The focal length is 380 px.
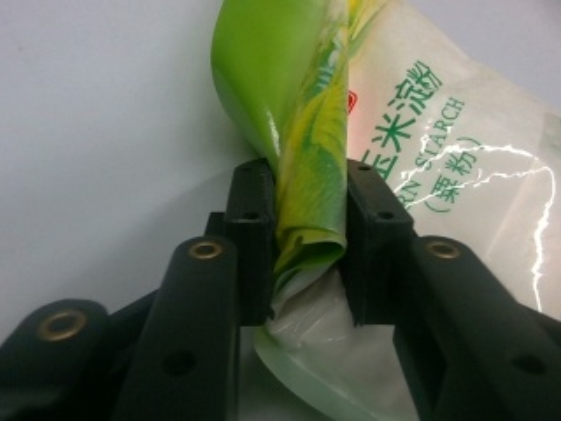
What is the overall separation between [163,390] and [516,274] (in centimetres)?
12.3

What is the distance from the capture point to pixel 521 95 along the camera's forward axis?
167 mm

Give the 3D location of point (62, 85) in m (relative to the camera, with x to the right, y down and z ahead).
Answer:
(-0.069, -0.040, 0.119)

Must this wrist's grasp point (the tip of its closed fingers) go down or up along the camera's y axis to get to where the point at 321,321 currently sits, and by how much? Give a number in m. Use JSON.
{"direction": "down", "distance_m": 0.032}

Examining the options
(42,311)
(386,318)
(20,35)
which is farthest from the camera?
(20,35)

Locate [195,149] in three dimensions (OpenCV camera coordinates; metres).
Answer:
(-0.027, -0.019, 0.122)

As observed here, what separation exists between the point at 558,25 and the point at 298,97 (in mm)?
193

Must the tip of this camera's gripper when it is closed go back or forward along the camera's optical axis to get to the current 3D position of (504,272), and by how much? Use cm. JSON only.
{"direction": "forward", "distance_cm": 1.9}

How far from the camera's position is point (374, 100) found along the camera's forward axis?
128mm

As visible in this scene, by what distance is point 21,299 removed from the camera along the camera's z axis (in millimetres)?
94

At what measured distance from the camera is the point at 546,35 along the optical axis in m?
0.20

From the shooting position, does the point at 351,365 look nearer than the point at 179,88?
Yes

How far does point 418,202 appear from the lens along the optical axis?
121mm

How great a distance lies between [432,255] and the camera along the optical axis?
75 mm

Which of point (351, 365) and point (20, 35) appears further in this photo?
point (20, 35)

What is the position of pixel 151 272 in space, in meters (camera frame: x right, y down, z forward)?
(-0.035, 0.017, 0.104)

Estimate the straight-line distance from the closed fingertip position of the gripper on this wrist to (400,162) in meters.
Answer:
0.04

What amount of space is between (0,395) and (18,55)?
0.368 feet

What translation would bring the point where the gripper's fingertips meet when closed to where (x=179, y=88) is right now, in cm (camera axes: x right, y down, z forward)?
(-3.8, -3.7, 2.2)

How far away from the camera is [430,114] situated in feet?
0.43

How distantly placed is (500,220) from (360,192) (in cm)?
7.1

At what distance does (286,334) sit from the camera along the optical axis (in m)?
0.09

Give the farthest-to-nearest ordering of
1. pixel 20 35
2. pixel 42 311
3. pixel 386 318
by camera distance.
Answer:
pixel 20 35
pixel 386 318
pixel 42 311

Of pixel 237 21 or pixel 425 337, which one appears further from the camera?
pixel 237 21

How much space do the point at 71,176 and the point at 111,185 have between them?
0.44 inches

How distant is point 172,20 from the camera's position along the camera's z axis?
0.461 feet
